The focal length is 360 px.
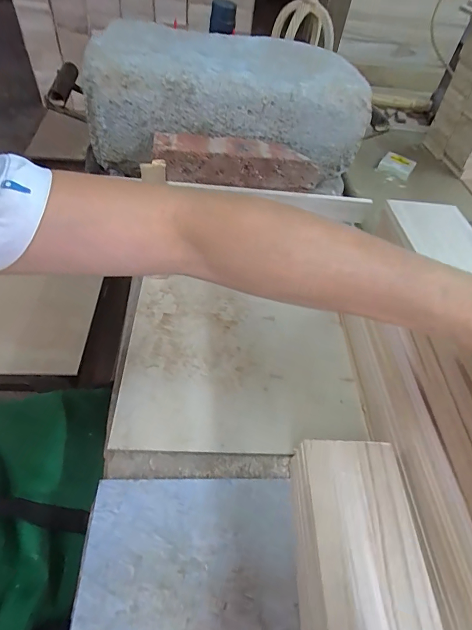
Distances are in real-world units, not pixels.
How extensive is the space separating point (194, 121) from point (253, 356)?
0.306 metres

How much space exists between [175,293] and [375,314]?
1.204 feet

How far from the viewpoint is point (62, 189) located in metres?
0.226

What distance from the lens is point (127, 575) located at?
32.1cm

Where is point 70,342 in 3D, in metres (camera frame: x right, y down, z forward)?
(-0.340, 0.057, 0.734)

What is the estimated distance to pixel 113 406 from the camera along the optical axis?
427mm

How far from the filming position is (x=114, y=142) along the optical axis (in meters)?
0.441

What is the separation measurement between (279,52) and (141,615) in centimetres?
66.4

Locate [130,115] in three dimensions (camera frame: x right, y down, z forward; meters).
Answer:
(-0.125, -0.235, 0.421)

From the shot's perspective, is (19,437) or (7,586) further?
(19,437)

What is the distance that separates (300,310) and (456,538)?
0.323 m

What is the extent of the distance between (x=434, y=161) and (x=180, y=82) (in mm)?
824

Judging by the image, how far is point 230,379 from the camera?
0.465m

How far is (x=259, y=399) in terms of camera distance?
0.448 metres

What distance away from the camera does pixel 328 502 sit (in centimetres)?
31.7

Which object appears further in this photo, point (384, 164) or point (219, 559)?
point (384, 164)

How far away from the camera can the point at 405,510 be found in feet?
1.050

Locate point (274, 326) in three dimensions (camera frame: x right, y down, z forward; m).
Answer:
(0.058, 0.017, 0.530)

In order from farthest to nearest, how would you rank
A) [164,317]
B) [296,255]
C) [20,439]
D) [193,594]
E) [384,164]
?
[384,164] → [164,317] → [20,439] → [193,594] → [296,255]

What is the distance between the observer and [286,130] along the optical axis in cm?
45.2

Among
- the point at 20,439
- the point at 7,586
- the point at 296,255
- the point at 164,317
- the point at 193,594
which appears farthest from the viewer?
the point at 164,317

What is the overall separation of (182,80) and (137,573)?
20.00 inches

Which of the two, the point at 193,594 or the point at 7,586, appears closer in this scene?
the point at 193,594
